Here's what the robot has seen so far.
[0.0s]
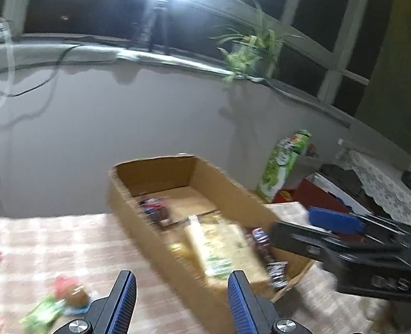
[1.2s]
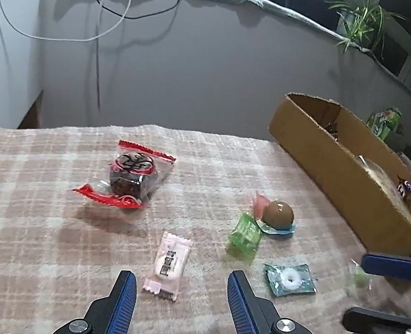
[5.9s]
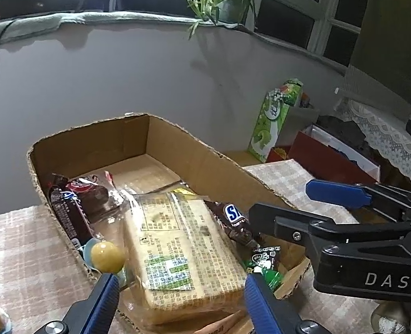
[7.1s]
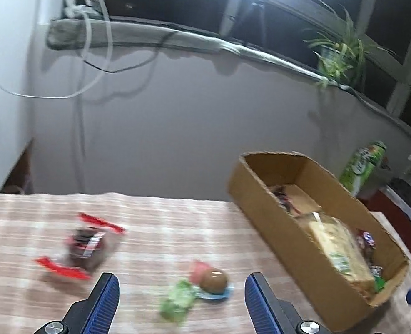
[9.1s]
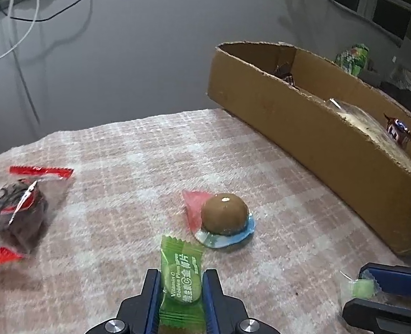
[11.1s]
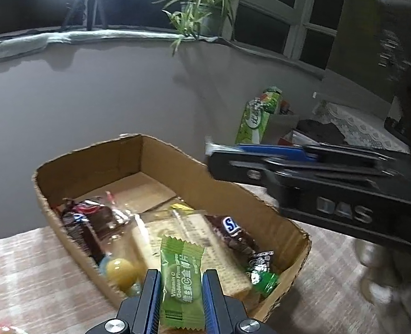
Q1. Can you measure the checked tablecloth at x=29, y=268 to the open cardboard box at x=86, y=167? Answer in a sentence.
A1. Measured point to point, the checked tablecloth at x=29, y=268 and the open cardboard box at x=86, y=167 are 13.9 cm apart.

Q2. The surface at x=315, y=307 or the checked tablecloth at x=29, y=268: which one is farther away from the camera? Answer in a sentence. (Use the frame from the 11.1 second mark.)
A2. For the surface at x=315, y=307 versus the checked tablecloth at x=29, y=268, the deeper object is the surface at x=315, y=307.

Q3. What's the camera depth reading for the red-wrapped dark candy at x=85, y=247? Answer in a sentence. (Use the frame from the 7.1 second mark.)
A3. The distance between the lens and the red-wrapped dark candy at x=85, y=247 is 19.5 cm.

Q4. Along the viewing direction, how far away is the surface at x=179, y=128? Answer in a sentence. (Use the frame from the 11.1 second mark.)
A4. The range from the camera to the surface at x=179, y=128 is 77.7 cm.

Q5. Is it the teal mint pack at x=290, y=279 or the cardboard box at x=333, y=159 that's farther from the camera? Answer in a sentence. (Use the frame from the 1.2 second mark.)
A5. Between the cardboard box at x=333, y=159 and the teal mint pack at x=290, y=279, the one that lies farther from the camera is the cardboard box.

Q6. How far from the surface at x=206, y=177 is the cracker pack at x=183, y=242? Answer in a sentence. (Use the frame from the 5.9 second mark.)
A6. Between the cracker pack at x=183, y=242 and the surface at x=206, y=177, the distance is 11.1 cm.

